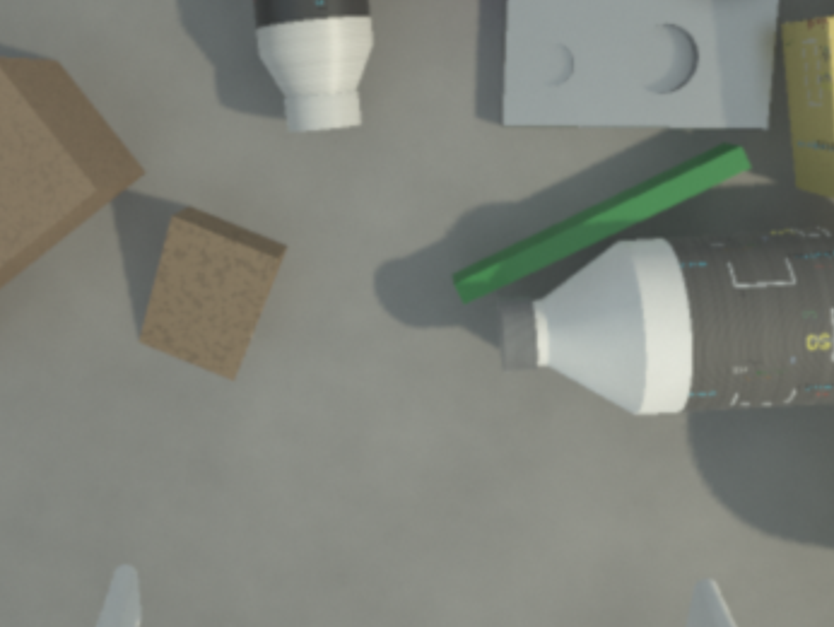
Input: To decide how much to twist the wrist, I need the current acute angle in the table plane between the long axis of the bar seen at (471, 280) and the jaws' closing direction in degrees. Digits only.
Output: 28
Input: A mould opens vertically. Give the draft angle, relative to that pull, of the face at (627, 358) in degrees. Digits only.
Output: 56
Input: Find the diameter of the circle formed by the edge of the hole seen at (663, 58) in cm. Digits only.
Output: 2.8
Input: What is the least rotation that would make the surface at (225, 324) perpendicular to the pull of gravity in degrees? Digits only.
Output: 25
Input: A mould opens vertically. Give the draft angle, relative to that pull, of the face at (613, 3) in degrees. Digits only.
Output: 90
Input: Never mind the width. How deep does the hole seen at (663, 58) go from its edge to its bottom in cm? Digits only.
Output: 0.8
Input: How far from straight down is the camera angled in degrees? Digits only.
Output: 14
